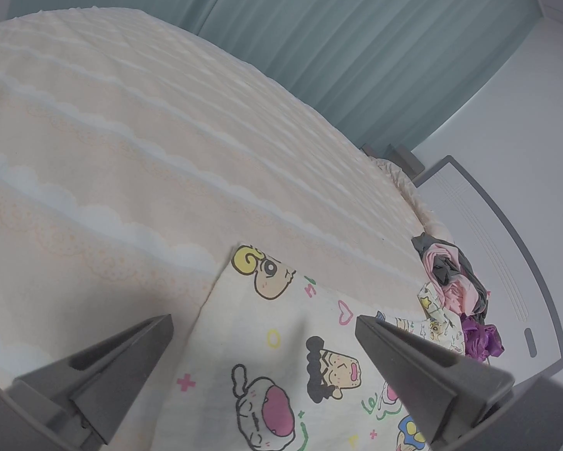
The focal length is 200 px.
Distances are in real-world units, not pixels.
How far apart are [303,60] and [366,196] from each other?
37.91 inches

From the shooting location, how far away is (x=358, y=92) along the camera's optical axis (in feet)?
3.581

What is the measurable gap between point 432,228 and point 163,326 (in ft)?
3.504

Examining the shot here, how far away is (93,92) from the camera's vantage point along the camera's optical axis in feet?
0.380

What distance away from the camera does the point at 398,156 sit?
1477mm

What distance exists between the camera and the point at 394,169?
112.5 cm

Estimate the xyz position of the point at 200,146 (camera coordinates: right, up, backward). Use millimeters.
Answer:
(-74, 74, -171)

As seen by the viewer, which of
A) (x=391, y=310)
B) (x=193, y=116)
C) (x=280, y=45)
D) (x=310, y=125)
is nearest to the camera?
(x=193, y=116)

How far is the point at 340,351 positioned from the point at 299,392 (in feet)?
0.166

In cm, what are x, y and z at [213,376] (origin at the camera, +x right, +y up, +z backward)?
(-2.9, -6.7, -7.3)

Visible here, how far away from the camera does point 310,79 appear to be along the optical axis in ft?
3.309

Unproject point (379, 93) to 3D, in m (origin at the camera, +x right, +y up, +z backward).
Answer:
(0.649, 0.845, -1.099)

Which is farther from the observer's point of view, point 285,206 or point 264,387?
point 285,206

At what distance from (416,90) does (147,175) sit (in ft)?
5.621

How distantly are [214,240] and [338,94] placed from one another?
1329 millimetres

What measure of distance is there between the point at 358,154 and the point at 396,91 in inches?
29.96

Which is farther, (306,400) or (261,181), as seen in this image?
(261,181)

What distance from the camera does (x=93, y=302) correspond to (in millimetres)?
61

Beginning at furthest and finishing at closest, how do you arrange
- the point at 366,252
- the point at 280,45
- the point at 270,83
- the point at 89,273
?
the point at 280,45 > the point at 270,83 > the point at 366,252 > the point at 89,273

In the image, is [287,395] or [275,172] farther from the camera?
[275,172]

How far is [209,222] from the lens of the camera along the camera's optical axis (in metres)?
0.129

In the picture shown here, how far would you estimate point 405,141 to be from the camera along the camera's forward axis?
4.734 ft

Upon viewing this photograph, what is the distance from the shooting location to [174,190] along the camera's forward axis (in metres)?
0.124
